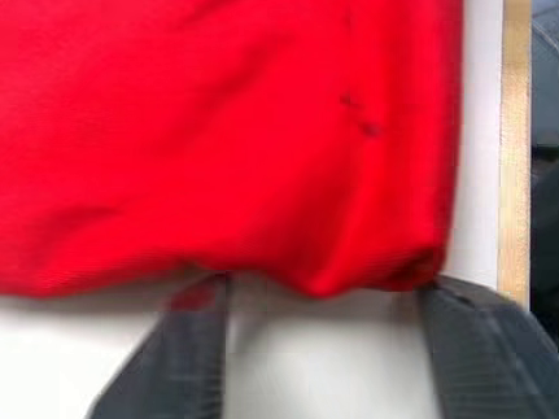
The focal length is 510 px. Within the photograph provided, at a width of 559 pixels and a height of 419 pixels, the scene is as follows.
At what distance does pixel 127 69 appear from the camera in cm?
11.0

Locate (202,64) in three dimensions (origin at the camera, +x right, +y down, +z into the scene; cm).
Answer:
(-1.6, -3.0, 10.9)

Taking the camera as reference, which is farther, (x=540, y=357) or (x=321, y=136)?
(x=321, y=136)

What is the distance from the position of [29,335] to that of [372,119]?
8.5cm

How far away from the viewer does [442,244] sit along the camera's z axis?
0.287 feet

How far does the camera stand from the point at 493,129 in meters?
0.123

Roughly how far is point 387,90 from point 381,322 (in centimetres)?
4.5

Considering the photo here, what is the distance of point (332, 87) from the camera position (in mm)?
107

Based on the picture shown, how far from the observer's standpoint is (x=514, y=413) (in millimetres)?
61

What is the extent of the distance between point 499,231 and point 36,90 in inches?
4.15

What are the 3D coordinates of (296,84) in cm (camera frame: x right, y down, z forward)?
(0.3, -2.6, 11.0)

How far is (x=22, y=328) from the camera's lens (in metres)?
0.108

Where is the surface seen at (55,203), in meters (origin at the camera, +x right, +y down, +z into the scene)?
(-0.046, -0.001, 0.105)

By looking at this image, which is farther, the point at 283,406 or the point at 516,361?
the point at 283,406

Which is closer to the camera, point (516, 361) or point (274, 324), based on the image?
point (516, 361)

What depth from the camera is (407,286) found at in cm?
8.7

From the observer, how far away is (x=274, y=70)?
0.366 feet

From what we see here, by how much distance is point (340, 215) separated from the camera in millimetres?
94

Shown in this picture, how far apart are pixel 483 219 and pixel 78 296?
0.088 meters

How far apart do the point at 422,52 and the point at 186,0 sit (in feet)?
0.167
